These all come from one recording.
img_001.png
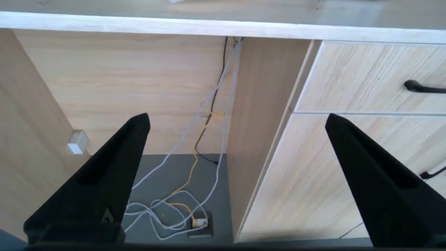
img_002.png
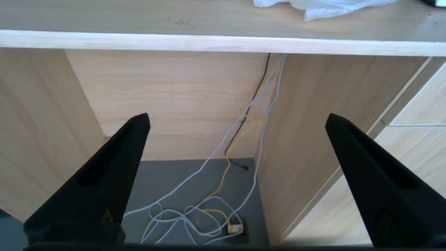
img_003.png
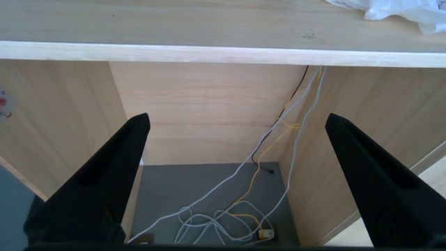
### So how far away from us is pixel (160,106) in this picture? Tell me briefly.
35.1 in, roughly.

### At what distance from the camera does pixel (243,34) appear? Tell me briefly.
The depth is 9.0 in.

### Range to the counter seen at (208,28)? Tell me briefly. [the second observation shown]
9.3 in or so.

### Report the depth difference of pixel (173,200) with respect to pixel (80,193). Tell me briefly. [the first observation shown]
Depth difference is 39.1 in.

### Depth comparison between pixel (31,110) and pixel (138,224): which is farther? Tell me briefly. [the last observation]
My answer is pixel (138,224).

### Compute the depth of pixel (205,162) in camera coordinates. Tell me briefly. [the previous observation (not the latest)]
Approximately 47.2 in.

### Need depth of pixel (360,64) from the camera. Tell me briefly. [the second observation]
It's roughly 17.4 in from the lens.

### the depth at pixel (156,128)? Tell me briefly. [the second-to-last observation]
Roughly 40.3 in from the viewpoint.

